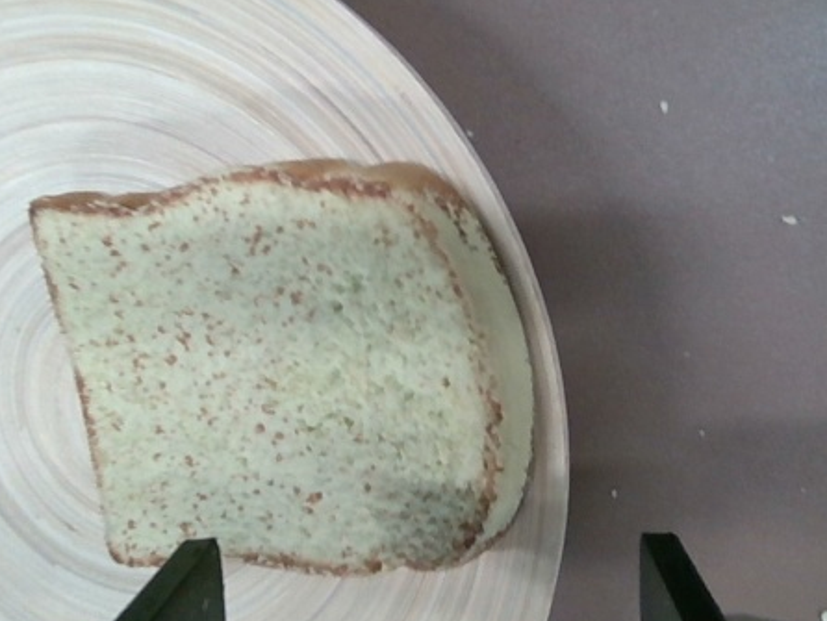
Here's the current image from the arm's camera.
> If you cut the picture in two and binned the half without the bread @ (280, 369), which half, right or left, did you bin?
right
> If the gripper closed right now aiming at the bread @ (280, 369), on which side of the bread @ (280, 369), from the camera's view, would the gripper close, left or right?
right
